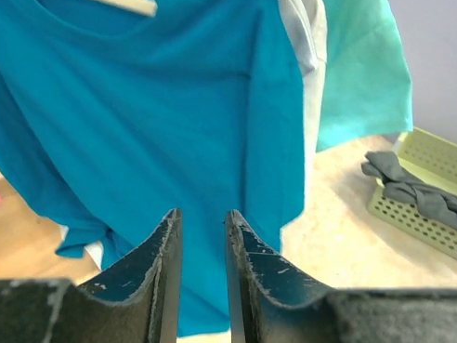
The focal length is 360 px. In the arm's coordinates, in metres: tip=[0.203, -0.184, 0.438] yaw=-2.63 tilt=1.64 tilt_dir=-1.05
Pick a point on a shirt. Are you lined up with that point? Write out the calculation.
Shirt: pixel (151, 116)
Where the gripper would land if lowered vertically: below the image
Error right in the image ≈ -0.043 m
Error up in the image ≈ 0.168 m
Image right, in the arm's axes = (cos(yaw), sin(yaw)) = (cos(-2.63), sin(-2.63)) = (-0.872, -0.490)
Image up, in the arm's axes = (-sin(yaw), cos(yaw)) = (0.490, -0.872)
Move = error right × image right + error up × image up = -0.043 × (-0.872, -0.490) + 0.168 × (0.490, -0.872) = (0.120, -0.125) m
Target = tip + move = (0.203, -0.184) + (0.120, -0.125) = (0.323, -0.309) m
Distance to move = √(0.120² + (-0.125)²) = 0.173 m
Lined up (within 0.02 m)? 0.173 ≥ 0.02, so no
